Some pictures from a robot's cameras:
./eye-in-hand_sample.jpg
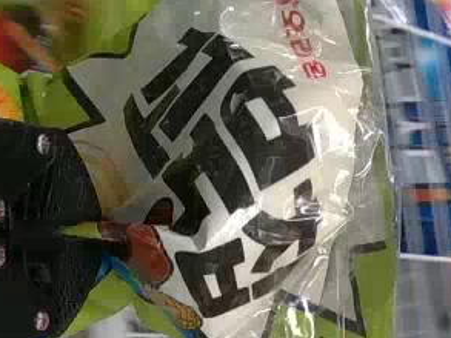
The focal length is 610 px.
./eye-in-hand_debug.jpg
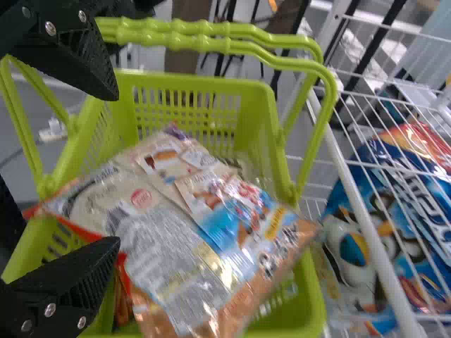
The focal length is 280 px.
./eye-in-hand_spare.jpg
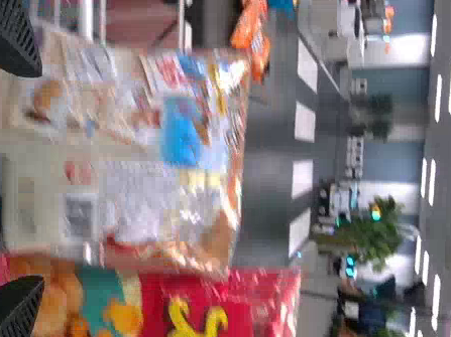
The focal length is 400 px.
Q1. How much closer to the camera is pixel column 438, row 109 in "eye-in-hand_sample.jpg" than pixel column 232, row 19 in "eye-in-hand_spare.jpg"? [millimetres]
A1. 741

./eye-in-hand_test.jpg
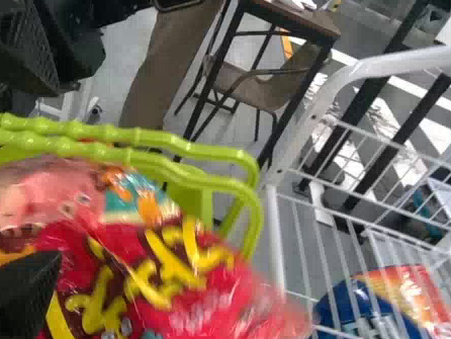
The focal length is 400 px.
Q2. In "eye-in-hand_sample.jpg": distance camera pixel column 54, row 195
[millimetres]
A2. 162

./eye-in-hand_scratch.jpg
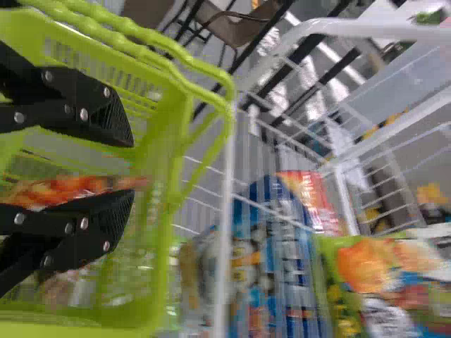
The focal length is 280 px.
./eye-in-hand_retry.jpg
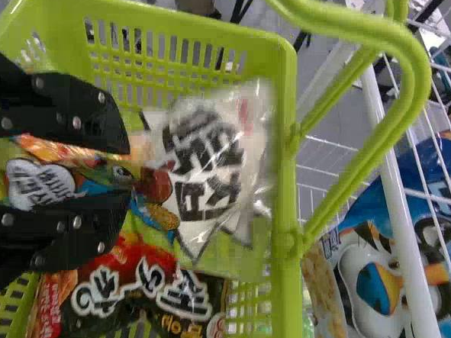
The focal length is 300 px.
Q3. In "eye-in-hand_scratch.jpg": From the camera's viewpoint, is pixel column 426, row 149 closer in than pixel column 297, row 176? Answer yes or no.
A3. No.

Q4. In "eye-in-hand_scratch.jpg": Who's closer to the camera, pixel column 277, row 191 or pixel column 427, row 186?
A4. pixel column 277, row 191

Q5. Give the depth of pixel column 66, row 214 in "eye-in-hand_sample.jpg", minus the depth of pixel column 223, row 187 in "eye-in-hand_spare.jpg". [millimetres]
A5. -102

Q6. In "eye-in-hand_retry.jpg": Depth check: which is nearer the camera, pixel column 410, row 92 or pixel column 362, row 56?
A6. pixel column 410, row 92

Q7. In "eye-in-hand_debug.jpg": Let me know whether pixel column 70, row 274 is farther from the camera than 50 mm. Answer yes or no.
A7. Yes.

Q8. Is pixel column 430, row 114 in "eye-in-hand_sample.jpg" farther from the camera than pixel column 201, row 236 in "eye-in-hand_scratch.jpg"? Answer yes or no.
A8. No.

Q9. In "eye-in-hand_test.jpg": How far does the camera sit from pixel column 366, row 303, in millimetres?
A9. 435

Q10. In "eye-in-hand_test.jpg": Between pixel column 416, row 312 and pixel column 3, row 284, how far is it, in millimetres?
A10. 416

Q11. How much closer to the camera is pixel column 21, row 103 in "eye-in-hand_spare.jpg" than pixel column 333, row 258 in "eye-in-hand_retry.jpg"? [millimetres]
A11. 172

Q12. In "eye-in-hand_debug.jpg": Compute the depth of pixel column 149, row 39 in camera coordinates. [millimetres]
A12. 191

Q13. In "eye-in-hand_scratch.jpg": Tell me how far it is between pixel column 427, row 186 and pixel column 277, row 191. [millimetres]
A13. 1485

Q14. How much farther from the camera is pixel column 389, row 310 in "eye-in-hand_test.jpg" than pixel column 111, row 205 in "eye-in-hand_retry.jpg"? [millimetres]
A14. 268

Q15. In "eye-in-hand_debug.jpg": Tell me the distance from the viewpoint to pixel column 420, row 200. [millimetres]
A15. 368

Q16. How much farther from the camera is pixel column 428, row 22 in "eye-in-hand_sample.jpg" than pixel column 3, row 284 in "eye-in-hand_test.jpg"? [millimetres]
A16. 328

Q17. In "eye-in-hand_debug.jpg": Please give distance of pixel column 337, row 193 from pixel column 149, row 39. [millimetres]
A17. 414

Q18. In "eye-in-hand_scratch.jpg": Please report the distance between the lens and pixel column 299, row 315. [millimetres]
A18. 362

